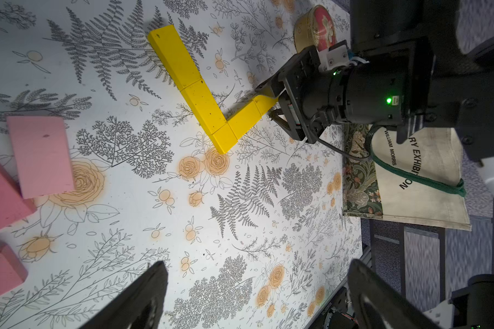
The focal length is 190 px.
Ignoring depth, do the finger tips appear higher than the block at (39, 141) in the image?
No.

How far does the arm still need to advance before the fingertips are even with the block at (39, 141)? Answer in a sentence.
In the pointing direction, the distance still to close between the jaws and the block at (39, 141) is 7.5 cm.

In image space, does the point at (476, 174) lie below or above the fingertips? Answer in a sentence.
In the photo, the point at (476, 174) is above the fingertips.

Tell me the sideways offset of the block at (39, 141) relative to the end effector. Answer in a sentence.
Centering the tool tip on the block at (39, 141) calls for a sideways translation of 17.0 cm to the left.

